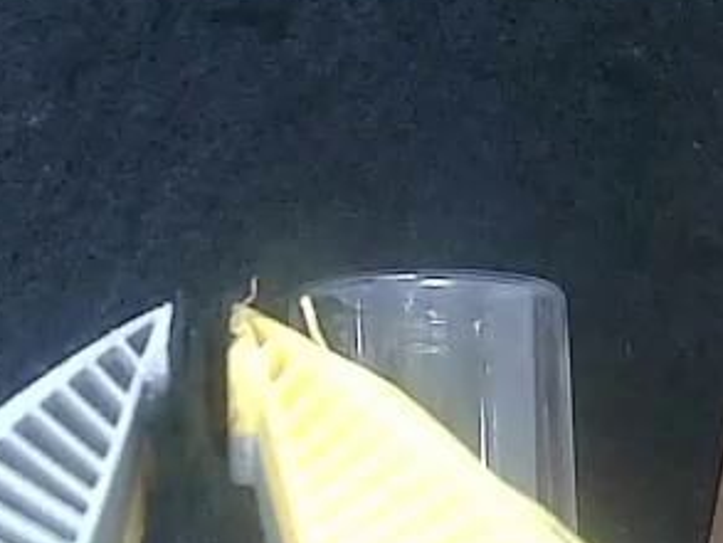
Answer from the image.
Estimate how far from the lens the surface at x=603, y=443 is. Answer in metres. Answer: 0.207 m.
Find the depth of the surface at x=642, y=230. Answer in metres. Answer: 0.218 m.
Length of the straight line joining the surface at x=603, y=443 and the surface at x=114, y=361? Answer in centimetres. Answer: 11.2 cm.
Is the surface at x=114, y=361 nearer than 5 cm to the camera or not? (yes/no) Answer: No.
